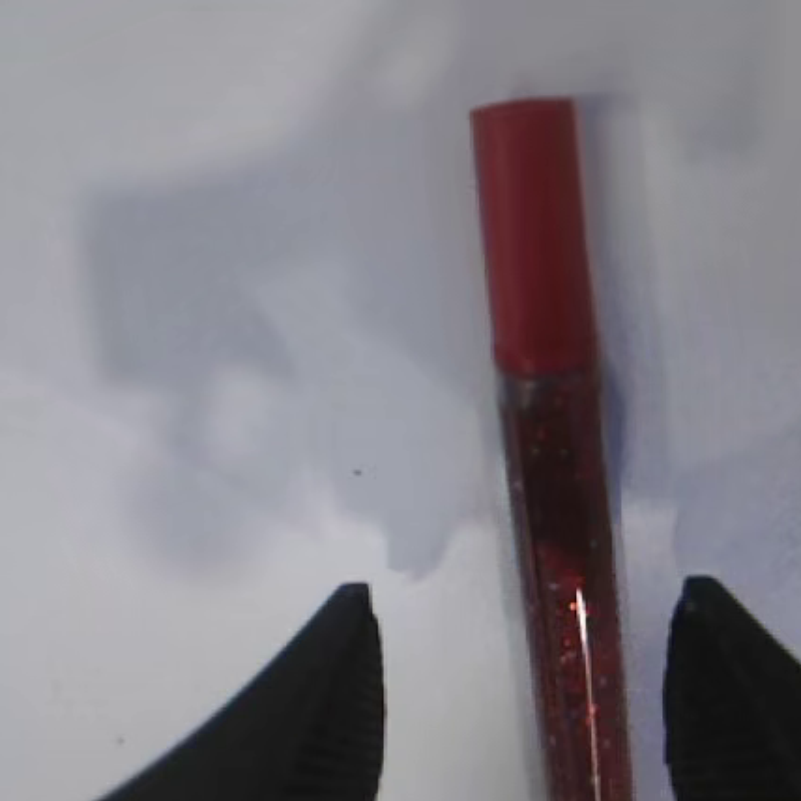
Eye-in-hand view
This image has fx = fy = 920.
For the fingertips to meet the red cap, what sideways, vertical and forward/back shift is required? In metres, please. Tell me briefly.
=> Move 0.002 metres to the right, 0.047 metres up and 0.007 metres forward.
